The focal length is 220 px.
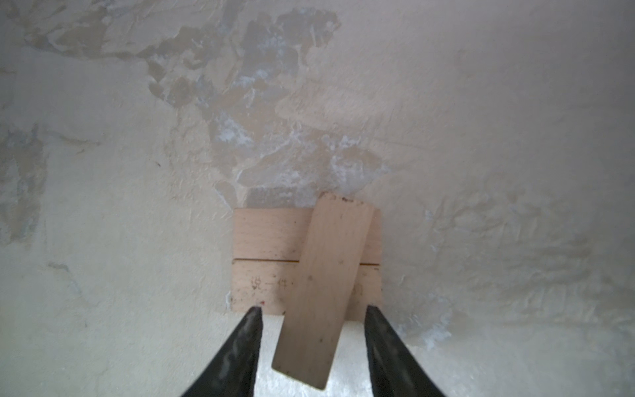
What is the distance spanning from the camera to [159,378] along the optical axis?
13.3 cm

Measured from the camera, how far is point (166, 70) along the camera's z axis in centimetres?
14.7

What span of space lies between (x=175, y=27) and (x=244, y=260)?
15.1cm

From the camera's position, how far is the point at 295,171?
0.13m

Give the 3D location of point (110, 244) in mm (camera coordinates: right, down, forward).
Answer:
(-131, 30, 144)

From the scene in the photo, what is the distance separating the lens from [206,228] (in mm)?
135

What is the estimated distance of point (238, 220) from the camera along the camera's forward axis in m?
0.12

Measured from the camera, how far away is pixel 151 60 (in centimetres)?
15.0

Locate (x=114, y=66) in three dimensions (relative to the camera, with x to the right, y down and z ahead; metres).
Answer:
(-0.137, -0.083, 0.154)

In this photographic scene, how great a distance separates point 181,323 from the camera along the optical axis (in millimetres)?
133

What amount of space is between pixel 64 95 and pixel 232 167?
14.0cm

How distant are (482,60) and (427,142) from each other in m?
0.05

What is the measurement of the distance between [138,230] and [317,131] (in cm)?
12.6

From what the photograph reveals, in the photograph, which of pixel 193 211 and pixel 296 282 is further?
pixel 193 211

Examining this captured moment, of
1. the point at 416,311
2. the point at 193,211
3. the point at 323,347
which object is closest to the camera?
the point at 323,347

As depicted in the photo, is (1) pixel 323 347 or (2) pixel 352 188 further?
(2) pixel 352 188

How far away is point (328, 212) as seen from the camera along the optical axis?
97mm
